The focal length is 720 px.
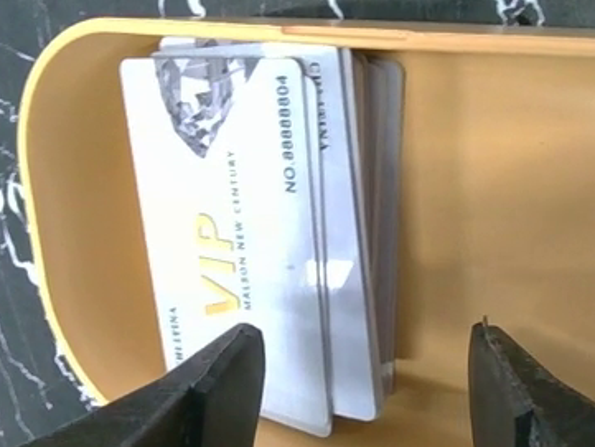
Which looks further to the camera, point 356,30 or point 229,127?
point 229,127

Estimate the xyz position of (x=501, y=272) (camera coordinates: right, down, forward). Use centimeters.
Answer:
(4.5, 1.1, 15.3)

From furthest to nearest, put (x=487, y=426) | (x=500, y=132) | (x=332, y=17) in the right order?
(x=332, y=17)
(x=500, y=132)
(x=487, y=426)

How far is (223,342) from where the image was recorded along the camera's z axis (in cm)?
13.4

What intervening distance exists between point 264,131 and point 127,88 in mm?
37

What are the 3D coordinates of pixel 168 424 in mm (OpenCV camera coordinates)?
(-16, 26, 92)

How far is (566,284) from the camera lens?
0.475ft

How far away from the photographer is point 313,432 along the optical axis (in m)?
0.17

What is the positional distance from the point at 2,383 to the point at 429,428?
21.1 cm

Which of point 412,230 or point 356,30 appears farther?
point 412,230

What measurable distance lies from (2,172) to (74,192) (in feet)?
0.30

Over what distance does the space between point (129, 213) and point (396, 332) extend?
8.2 centimetres

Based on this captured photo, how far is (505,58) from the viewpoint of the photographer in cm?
14.0

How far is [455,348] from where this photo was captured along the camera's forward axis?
0.17 meters

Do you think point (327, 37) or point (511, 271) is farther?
point (511, 271)

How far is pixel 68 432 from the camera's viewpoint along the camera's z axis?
9.4 cm

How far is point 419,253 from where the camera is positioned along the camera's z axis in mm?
165

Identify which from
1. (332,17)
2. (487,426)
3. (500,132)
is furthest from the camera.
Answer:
(332,17)

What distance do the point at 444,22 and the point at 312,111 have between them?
0.04 m

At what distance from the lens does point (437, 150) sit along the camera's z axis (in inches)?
6.10

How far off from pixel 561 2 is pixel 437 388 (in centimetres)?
9.3

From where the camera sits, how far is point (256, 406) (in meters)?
0.14

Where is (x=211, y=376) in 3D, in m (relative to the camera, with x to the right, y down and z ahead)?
(-0.013, 0.024, 0.112)
